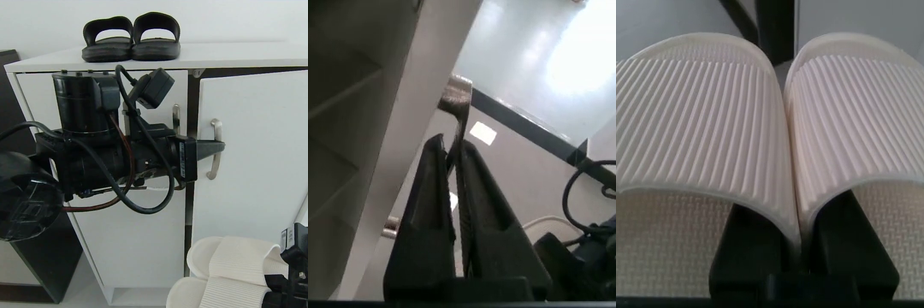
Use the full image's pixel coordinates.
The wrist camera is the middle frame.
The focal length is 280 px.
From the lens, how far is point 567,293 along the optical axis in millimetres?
255

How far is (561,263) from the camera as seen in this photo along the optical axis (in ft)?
0.867

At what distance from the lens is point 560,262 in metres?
0.266

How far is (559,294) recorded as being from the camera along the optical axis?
0.255m

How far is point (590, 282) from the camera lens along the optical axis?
0.250 metres

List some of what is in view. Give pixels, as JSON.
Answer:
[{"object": "handle", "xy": [455, 89]}]
